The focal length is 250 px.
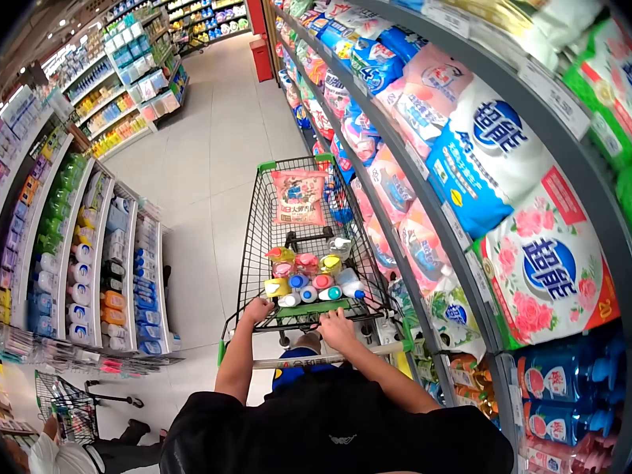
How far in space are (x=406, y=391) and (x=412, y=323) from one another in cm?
43.3

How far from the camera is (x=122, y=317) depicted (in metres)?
0.919

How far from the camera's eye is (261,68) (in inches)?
93.64

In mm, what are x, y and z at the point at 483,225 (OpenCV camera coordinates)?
(299, -24, 362)

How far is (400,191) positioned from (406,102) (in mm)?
285

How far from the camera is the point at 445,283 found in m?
0.535

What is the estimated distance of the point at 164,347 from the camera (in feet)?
3.934

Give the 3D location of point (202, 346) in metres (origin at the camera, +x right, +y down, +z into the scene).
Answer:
(-0.756, 0.711, 1.365)

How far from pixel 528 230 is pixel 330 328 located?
0.487 metres

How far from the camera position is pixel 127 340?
88.8cm

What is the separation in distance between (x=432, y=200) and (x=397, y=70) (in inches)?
14.45

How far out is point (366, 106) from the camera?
24.38 inches

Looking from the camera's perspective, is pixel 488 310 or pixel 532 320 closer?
pixel 532 320

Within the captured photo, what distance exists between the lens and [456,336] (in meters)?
0.484

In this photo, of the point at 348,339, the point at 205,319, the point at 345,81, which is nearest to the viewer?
the point at 348,339

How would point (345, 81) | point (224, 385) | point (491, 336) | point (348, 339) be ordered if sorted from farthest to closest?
point (345, 81), point (348, 339), point (224, 385), point (491, 336)

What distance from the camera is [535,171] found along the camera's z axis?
225mm

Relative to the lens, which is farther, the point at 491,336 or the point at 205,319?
the point at 205,319

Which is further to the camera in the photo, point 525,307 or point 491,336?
point 491,336

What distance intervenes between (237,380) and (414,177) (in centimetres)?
59.0

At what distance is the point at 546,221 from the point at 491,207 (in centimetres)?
11.5

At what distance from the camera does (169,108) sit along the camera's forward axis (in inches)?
80.32

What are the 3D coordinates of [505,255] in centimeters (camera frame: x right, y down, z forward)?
(28.1, 2.3, 28.2)
